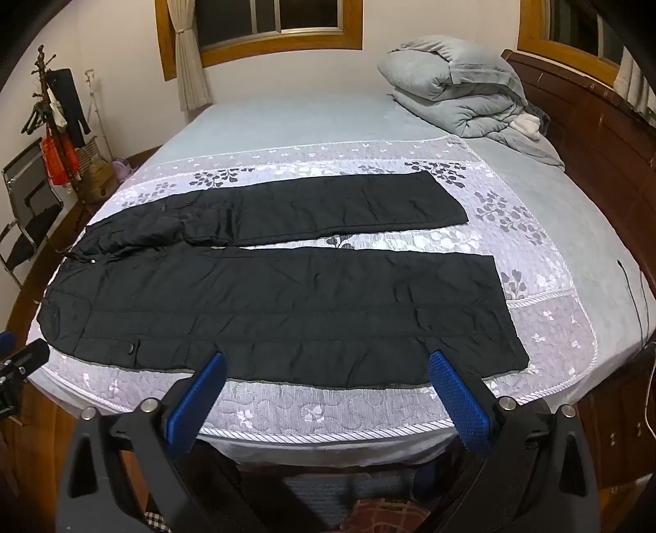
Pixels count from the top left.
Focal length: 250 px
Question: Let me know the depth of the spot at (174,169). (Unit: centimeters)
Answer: approximately 66.3 centimeters

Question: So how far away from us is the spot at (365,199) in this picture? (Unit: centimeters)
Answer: approximately 47.7 centimeters

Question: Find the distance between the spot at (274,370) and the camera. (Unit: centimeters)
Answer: approximately 27.3 centimeters

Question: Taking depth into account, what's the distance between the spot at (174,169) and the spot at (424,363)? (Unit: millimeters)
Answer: approximately 872 millimeters

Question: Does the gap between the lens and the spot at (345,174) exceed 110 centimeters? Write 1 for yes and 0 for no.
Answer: 0

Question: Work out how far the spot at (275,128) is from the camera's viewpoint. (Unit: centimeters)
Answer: approximately 85.0 centimeters

